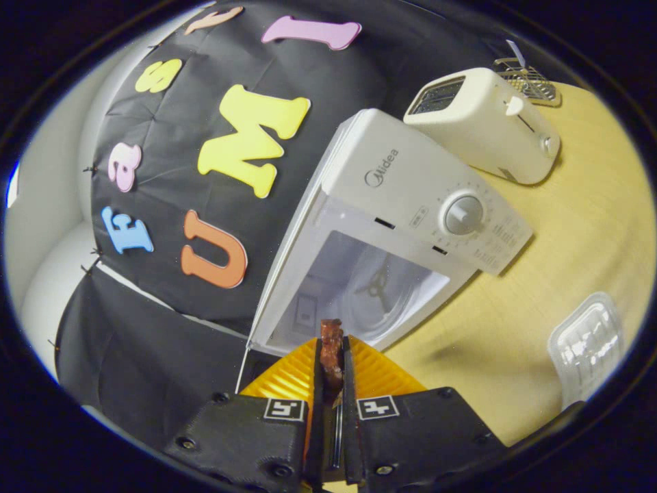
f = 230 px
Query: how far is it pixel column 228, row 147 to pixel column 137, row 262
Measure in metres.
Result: My estimate is 0.805 metres.
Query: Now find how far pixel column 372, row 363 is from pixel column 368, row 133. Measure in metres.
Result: Around 0.159 metres, point to point.
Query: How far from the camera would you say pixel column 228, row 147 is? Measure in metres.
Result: It's roughly 0.571 metres from the lens.
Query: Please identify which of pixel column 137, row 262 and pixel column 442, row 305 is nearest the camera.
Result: It looks like pixel column 442, row 305 is nearer.
